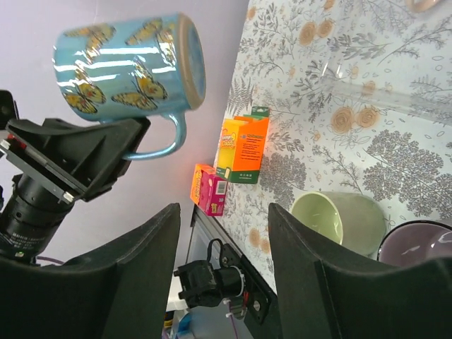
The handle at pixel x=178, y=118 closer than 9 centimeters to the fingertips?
no
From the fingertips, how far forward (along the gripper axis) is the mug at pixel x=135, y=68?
12.2 centimeters
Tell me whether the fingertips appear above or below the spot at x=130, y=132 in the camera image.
below
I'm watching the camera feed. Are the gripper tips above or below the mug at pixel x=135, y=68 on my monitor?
below
